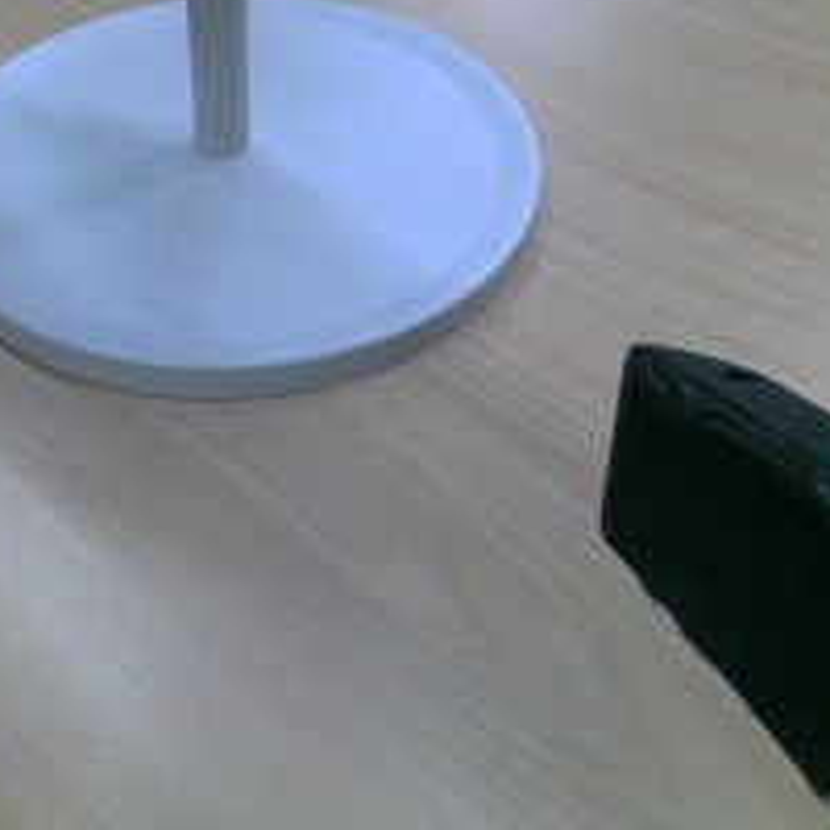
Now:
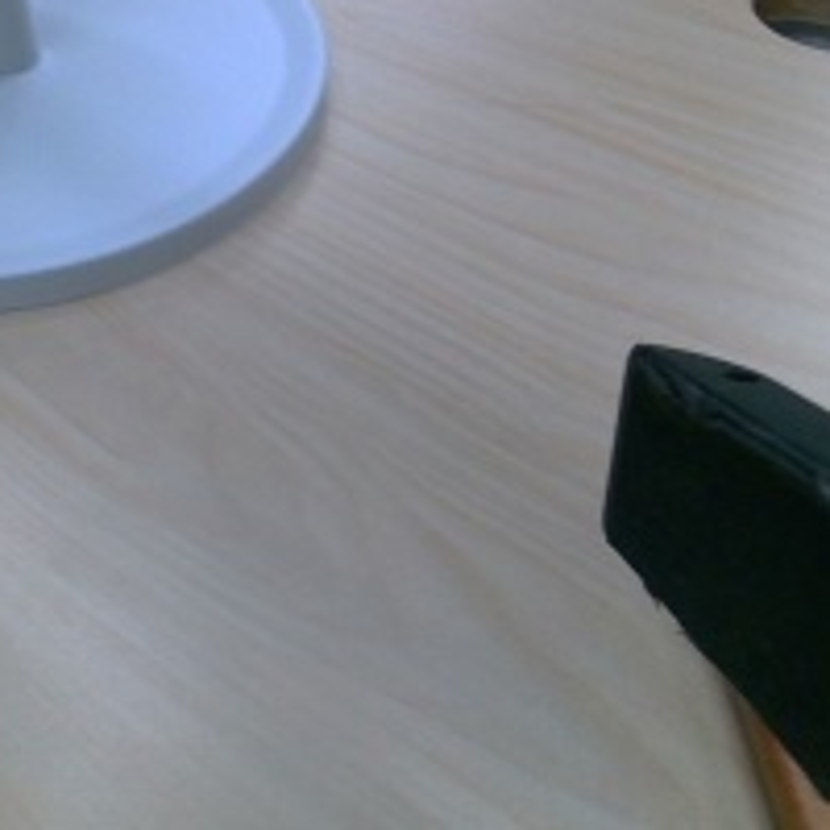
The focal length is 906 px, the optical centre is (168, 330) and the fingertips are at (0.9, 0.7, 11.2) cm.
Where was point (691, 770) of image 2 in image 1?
out of view
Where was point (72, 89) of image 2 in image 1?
[288, 177]
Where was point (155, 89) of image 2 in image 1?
[370, 183]
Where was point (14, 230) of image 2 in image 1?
[240, 319]
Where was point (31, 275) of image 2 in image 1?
[255, 366]
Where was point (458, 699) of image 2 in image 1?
out of view
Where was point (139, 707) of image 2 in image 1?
out of view
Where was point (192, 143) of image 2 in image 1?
[411, 242]
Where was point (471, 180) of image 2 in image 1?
[696, 297]
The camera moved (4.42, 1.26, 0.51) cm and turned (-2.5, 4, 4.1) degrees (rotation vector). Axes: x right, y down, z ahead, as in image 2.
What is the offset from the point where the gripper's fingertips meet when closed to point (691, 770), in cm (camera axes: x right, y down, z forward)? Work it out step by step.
Same point in image 1: out of view, so can't triangulate
Estimated depth: about 15.9 cm
Right of the camera = (x - centre x) * depth / focal length = (691 - 168) * 15.9 / 906 = 9.2 cm
Down from the camera = (y - centre y) * depth / focal length = (770 - 330) * 15.9 / 906 = 7.7 cm
Offset = (right, down, depth) - fingertips = (9.2, 7.7, 15.9) - (0.9, 0.7, 11.2) = (8.3, 7.0, 4.7) cm
Would closing now pinch that exact spot? no
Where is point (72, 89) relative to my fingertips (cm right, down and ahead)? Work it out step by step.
Same point in image 1: (288, 177)
Lens distortion: small
Without the rotation = (288, 177) rotated by (2.5, -4, -4.1) degrees = (212, 131)
Shift in x = 212 - 72 = 140 px
Pixels from centre = 212 - 168 = 44 px
Depth = (focal length * move right - pixels from centre * move ahead) / shift = (906 * 4.42 - 44 * 0.51) / 140 = (4004.52 - 22.44) / 140 = 3982.08 / 140 = 28.4 cm
Right of the camera = (x - centre x) * depth / focal length = (72 - 168) * 28.4 / 906 = -3.0 cm
Down from the camera = (y - centre y) * depth / focal length = (89 - 330) * 28.4 / 906 = -7.6 cm
Offset = (right, down, depth) - fingertips = (-3.0, -7.6, 28.4) - (0.9, 0.7, 11.2) = (-3.9, -8.3, 17.2) cm
Would closing now pinch that exact spot? no
